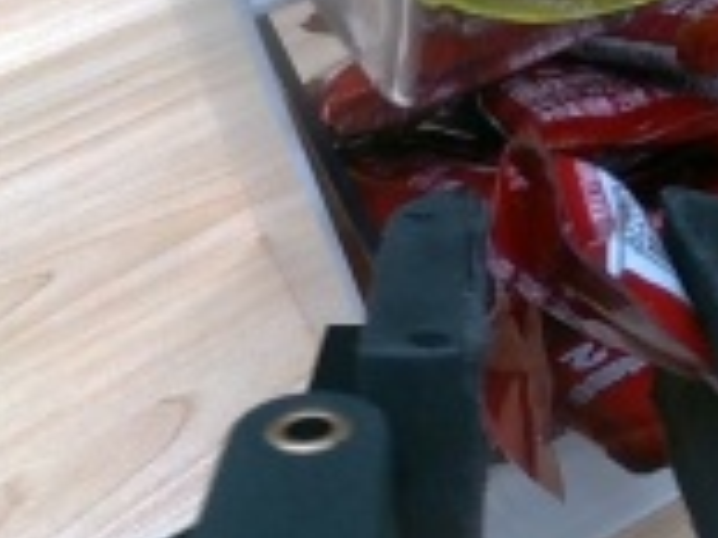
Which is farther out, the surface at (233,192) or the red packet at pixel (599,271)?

the surface at (233,192)

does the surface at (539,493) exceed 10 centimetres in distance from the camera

yes

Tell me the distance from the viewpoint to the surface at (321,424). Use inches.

about 2.9 inches

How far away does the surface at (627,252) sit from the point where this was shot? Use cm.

about 8.8 centimetres

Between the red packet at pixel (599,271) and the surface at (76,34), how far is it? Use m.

about 0.312 metres

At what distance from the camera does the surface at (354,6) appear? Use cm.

about 10.5 centimetres

